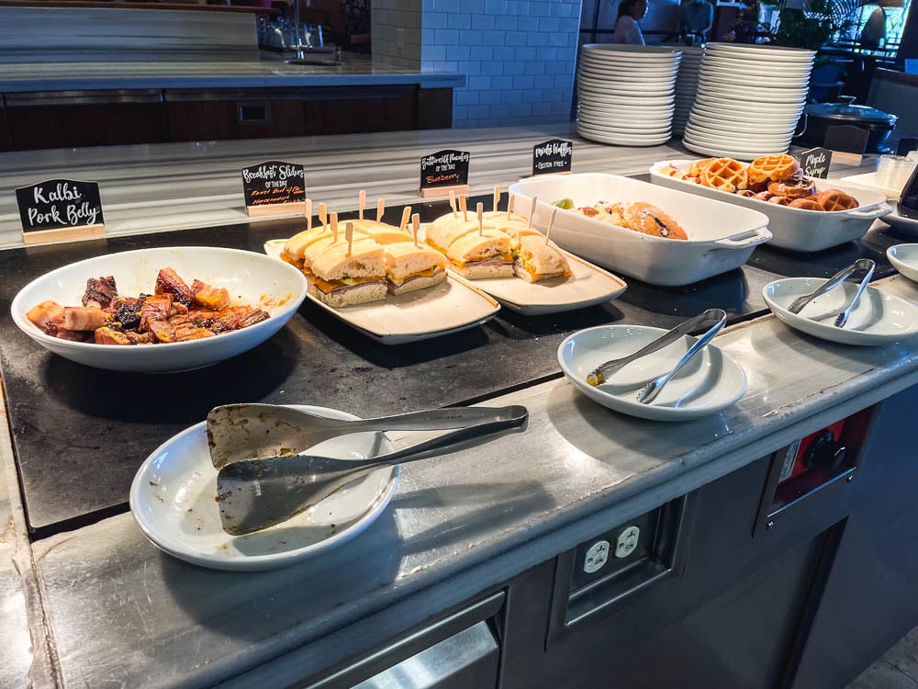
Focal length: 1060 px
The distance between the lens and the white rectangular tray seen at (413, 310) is 120.5 centimetres.
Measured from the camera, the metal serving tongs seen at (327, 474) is 85.8 centimetres away.
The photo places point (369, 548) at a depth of 87.2 centimetres.
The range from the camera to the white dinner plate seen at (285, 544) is 84.8 centimetres.
